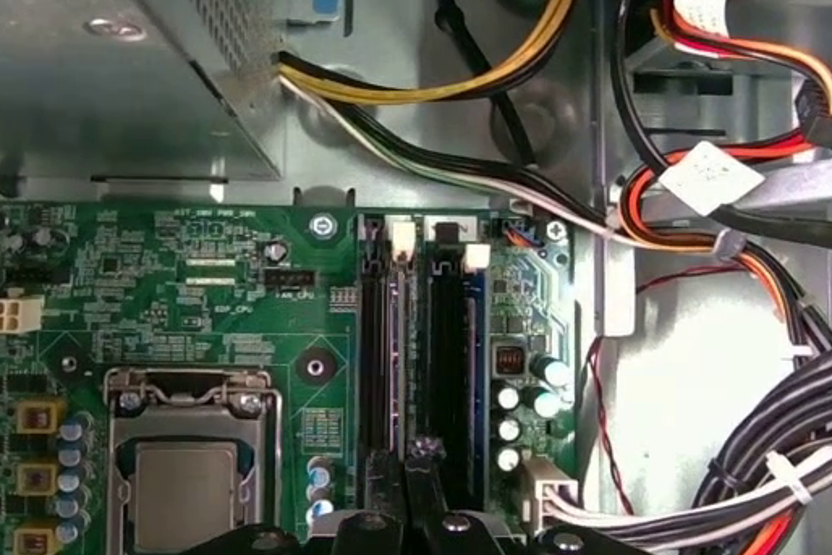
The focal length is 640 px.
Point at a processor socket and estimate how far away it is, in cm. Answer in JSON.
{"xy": [188, 487], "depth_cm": 19.0}
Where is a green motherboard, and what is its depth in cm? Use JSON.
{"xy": [172, 287], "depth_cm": 19.9}
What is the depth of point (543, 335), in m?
0.20
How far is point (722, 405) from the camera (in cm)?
21.7
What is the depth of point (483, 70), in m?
0.21
